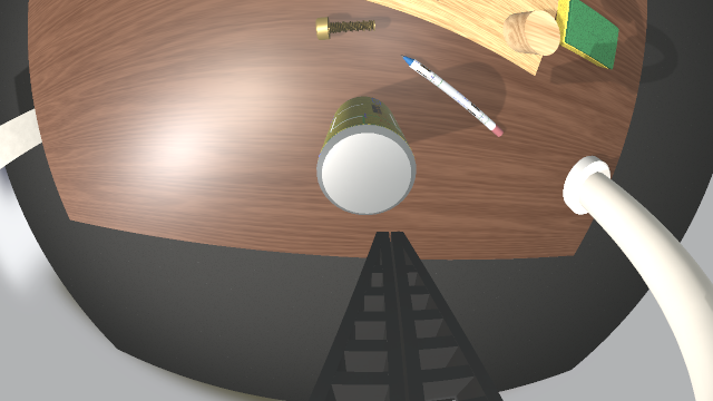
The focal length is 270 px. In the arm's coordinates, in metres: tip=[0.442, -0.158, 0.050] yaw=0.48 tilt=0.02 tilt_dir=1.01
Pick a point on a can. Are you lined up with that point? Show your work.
Can: at (365, 159)
Going straight down, the gripper lands at: (377, 169)
Error right in the picture ~ -0.007 m
Error up in the picture ~ 0.006 m
Picture right, in the arm's axes = (cos(yaw), sin(yaw)) = (cos(0.48), sin(0.48)) = (0.887, 0.462)
Picture up, in the arm's axes = (-sin(yaw), cos(yaw)) = (-0.462, 0.887)
Move = error right * picture right + error up * picture up = -0.007 * (0.887, 0.462) + 0.006 * (-0.462, 0.887) = (-0.009, 0.002) m
Target = tip + move = (0.442, -0.158) + (-0.009, 0.002) = (0.433, -0.156) m
Distance to move = sqrt((-0.009)**2 + 0.002**2) = 0.009 m
Lined up (within 0.02 m)? 0.009 < 0.02, so yes
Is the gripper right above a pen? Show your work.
Pen: at (453, 94)
Going straight down, the gripper lands at: (377, 169)
Error right in the picture ~ 0.086 m
Error up in the picture ~ 0.035 m
Picture right, in the arm's axes = (cos(yaw), sin(yaw)) = (cos(0.48), sin(0.48)) = (0.887, 0.462)
Picture up, in the arm's axes = (-sin(yaw), cos(yaw)) = (-0.462, 0.887)
Move = error right * picture right + error up * picture up = 0.086 * (0.887, 0.462) + 0.035 * (-0.462, 0.887) = (0.060, 0.071) m
Target = tip + move = (0.442, -0.158) + (0.060, 0.071) = (0.502, -0.087) m
Distance to move = sqrt(0.060**2 + 0.071**2) = 0.093 m
Lined up (within 0.02 m)? 0.093 >= 0.02, so no
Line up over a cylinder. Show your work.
Cylinder: at (531, 32)
Going straight down, the gripper lands at: (377, 169)
Error right in the picture ~ 0.149 m
Error up in the picture ~ 0.111 m
Picture right, in the arm's axes = (cos(yaw), sin(yaw)) = (cos(0.48), sin(0.48)) = (0.887, 0.462)
Picture up, in the arm's axes = (-sin(yaw), cos(yaw)) = (-0.462, 0.887)
Move = error right * picture right + error up * picture up = 0.149 * (0.887, 0.462) + 0.111 * (-0.462, 0.887) = (0.081, 0.167) m
Target = tip + move = (0.442, -0.158) + (0.081, 0.167) = (0.523, 0.009) m
Distance to move = sqrt(0.081**2 + 0.167**2) = 0.186 m
Lined up already (within 0.02 m)? 0.186 >= 0.02, so no
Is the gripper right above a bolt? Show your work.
Bolt: at (331, 28)
Going straight down, the gripper lands at: (377, 169)
Error right in the picture ~ -0.036 m
Error up in the picture ~ 0.098 m
Picture right, in the arm's axes = (cos(yaw), sin(yaw)) = (cos(0.48), sin(0.48)) = (0.887, 0.462)
Picture up, in the arm's axes = (-sin(yaw), cos(yaw)) = (-0.462, 0.887)
Move = error right * picture right + error up * picture up = -0.036 * (0.887, 0.462) + 0.098 * (-0.462, 0.887) = (-0.077, 0.070) m
Target = tip + move = (0.442, -0.158) + (-0.077, 0.070) = (0.365, -0.088) m
Distance to move = sqrt((-0.077)**2 + 0.070**2) = 0.104 m
Lined up (within 0.02 m)? 0.104 >= 0.02, so no
